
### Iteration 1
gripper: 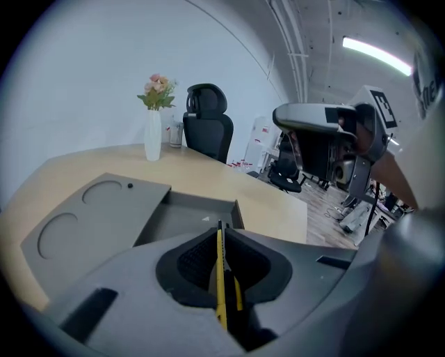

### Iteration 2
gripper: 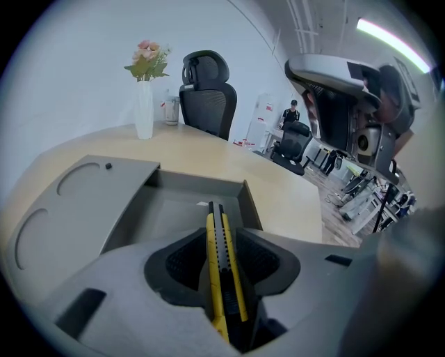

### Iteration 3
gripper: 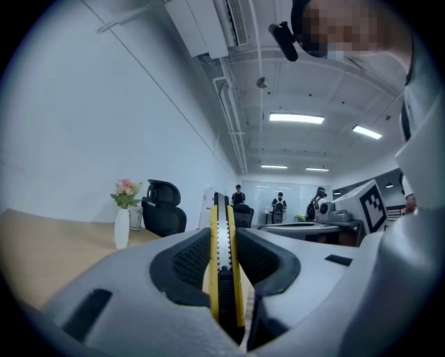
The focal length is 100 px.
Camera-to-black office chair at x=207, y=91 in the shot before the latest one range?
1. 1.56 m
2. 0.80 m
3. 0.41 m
3
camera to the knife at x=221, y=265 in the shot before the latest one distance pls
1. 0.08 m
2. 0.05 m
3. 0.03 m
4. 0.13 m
1
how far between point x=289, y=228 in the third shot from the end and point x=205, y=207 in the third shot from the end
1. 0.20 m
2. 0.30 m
1
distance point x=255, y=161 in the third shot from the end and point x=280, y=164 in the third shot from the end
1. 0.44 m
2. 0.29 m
1
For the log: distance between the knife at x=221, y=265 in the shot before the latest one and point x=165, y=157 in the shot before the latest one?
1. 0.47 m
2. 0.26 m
2
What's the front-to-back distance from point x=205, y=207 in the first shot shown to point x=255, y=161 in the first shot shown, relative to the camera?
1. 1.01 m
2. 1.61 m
2
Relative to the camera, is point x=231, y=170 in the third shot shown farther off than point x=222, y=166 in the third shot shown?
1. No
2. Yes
2
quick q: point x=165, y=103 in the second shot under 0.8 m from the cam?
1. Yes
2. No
1
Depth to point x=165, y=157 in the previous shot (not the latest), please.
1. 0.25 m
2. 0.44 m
1
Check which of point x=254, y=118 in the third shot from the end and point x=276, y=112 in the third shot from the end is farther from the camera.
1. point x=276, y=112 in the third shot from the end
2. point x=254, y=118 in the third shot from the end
2
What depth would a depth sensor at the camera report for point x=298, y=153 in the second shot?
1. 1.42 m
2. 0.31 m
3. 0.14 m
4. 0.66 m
1
